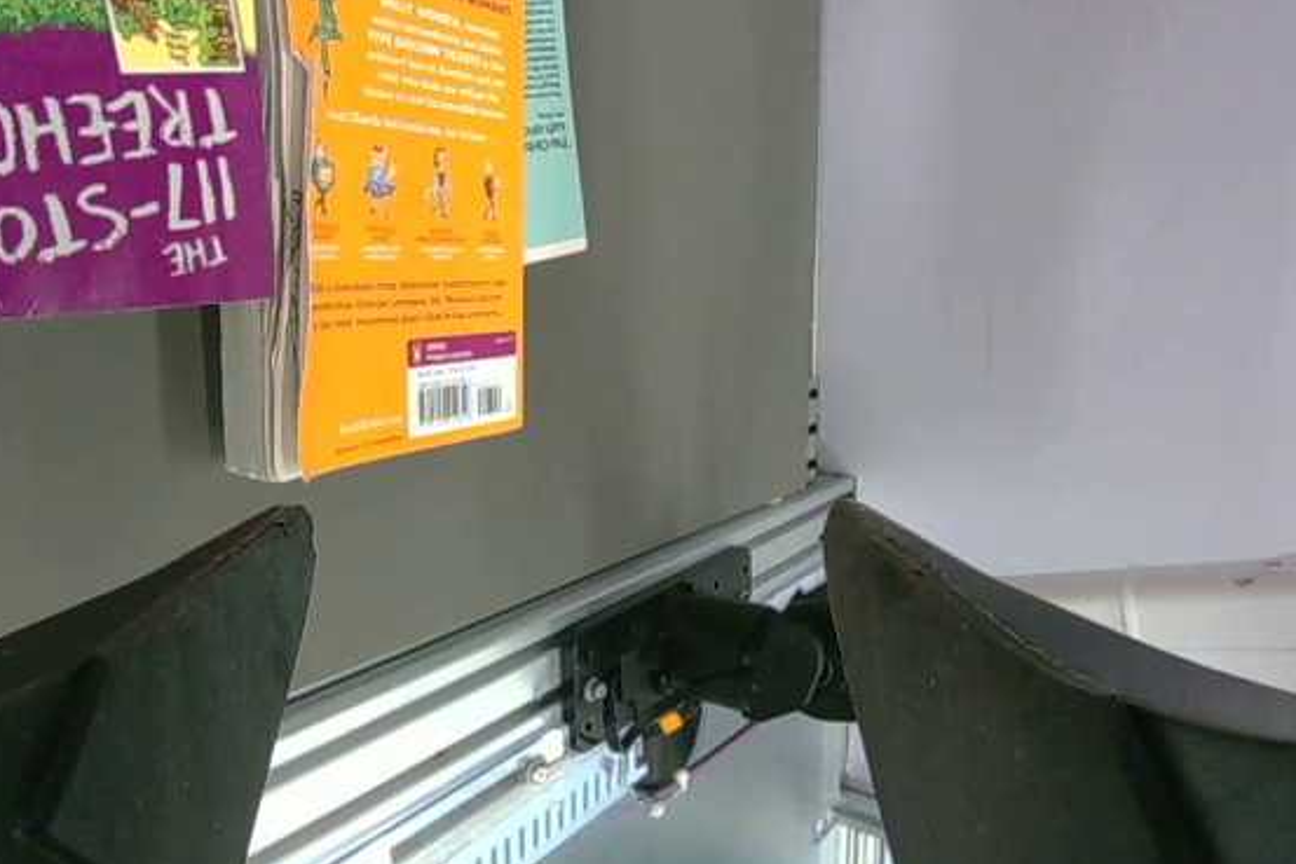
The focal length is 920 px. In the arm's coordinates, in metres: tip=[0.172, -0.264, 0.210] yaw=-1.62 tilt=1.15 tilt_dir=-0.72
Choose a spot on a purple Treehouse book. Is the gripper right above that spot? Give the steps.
Purple Treehouse book: at (33, 125)
Going straight down, the gripper lands at: (31, 446)
Error right in the picture: about -0.018 m
Error up in the picture: about 0.082 m
Picture right, in the arm's axes = (cos(yaw), sin(yaw)) = (cos(-1.62), sin(-1.62)) = (-0.049, -0.999)
Picture up, in the arm's axes = (-sin(yaw), cos(yaw)) = (0.999, -0.049)
Move = error right * picture right + error up * picture up = -0.018 * (-0.049, -0.999) + 0.082 * (0.999, -0.049) = (0.083, 0.014) m
Target = tip + move = (0.172, -0.264) + (0.083, 0.014) = (0.255, -0.250) m
Length of the move = sqrt(0.083^2 + 0.014^2) = 0.084 m
Lined up (within 0.02 m)? 0.084 >= 0.02, so no
